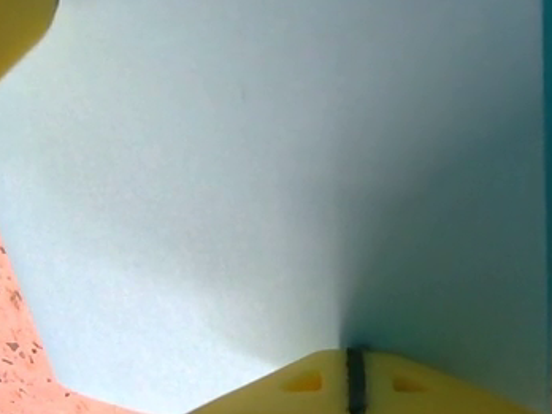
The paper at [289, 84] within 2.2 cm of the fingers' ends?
Nope

